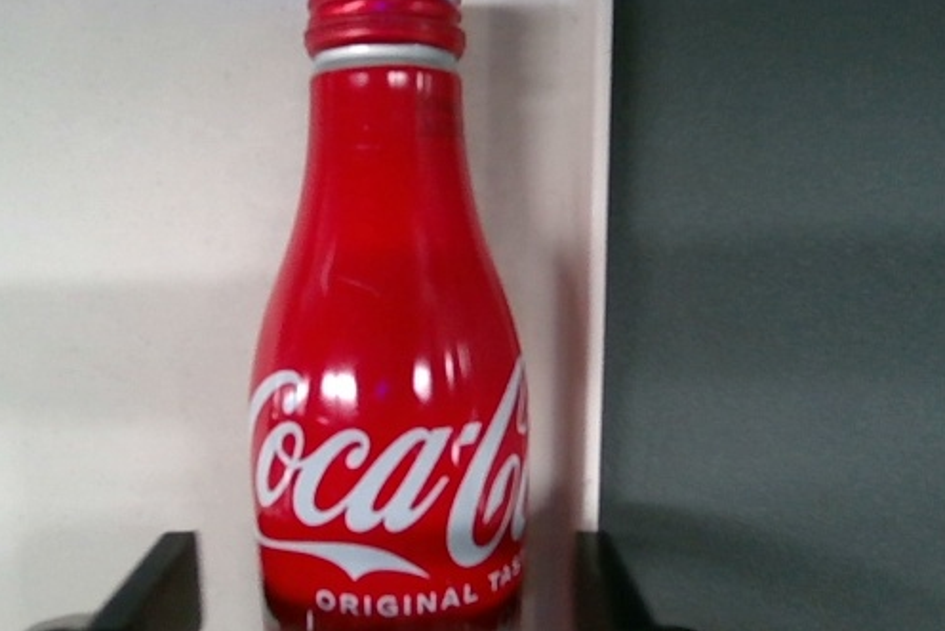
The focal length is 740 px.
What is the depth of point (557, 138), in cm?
16.1
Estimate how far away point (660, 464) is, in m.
0.167
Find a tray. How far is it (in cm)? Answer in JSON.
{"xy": [58, 71], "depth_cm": 17.2}
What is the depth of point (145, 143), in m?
0.171
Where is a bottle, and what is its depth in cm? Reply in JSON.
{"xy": [387, 397], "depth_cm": 12.0}
